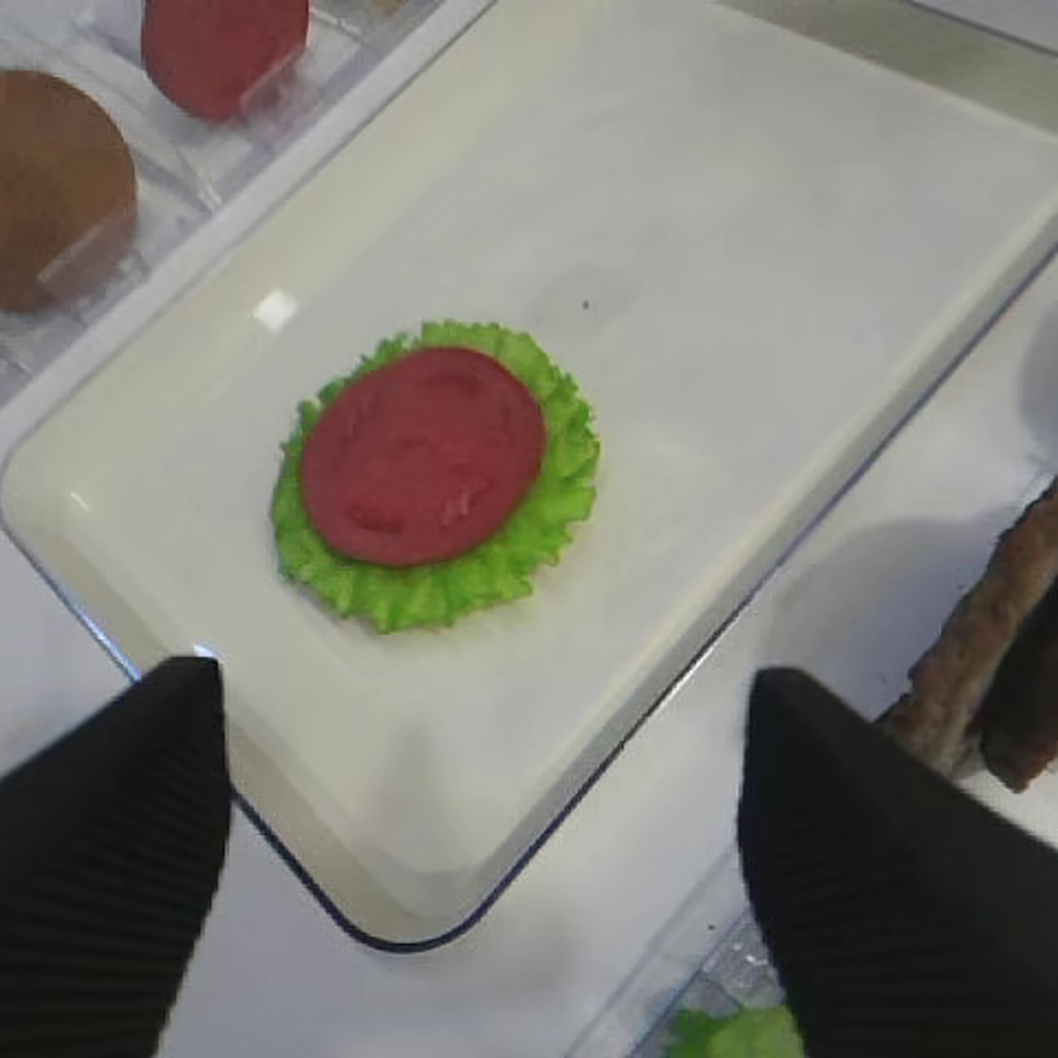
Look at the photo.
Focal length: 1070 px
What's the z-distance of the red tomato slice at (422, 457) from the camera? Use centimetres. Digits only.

35.2

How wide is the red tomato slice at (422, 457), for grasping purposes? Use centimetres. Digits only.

8.2

